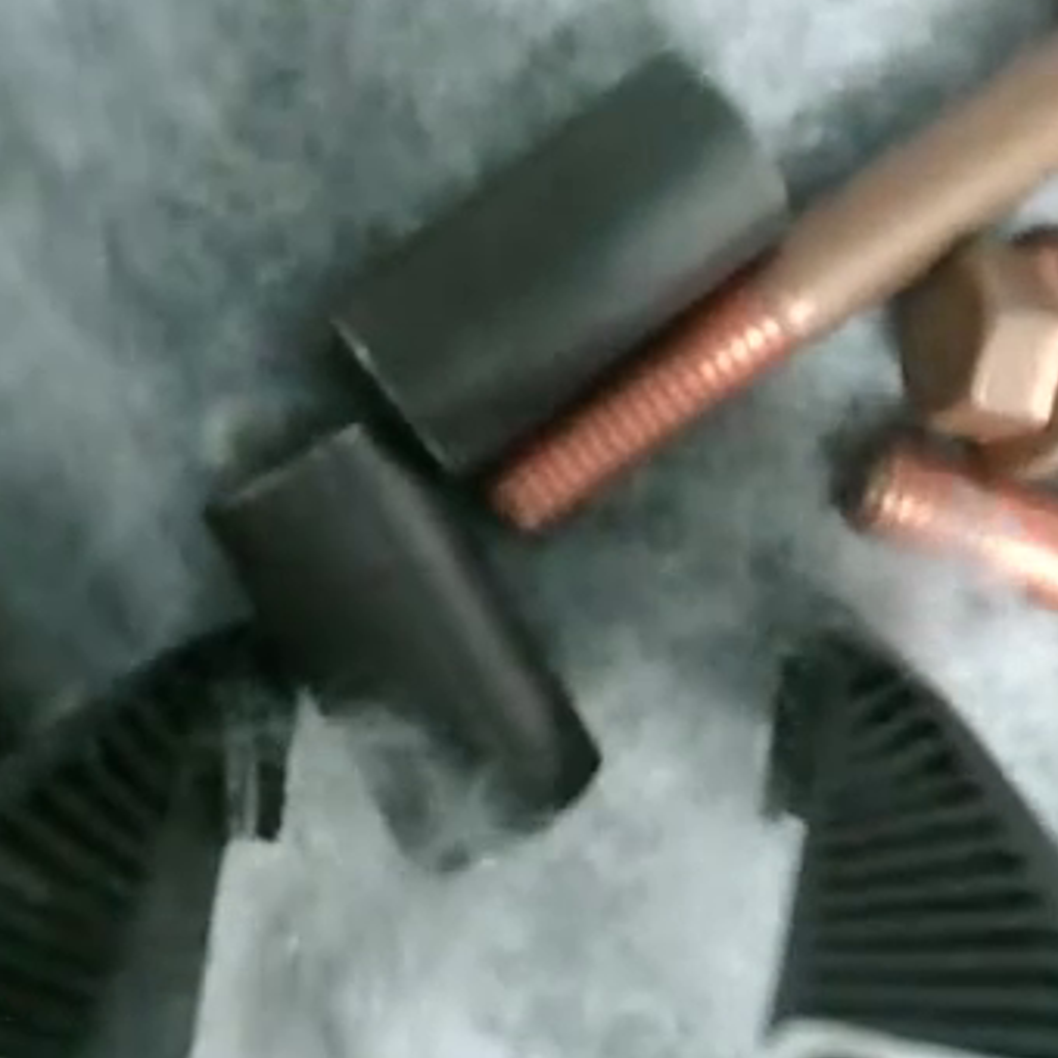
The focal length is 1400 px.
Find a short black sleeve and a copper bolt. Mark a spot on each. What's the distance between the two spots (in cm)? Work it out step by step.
Short black sleeve: at (406, 630), depth ≈ 11.8 cm
Copper bolt: at (981, 147), depth ≈ 12.0 cm
Offset in the image plane ≈ 6.4 cm
Depth offset = 12.0 - 11.8 = 0.2 cm
Straight-line distance = sqrt(offset in the image plane^2 + depth offset^2) = sqrt(6.4^2 + 0.2^2) = 6.4 cm
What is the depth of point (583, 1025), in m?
0.127
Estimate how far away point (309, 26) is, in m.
0.118
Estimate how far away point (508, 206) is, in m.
0.116
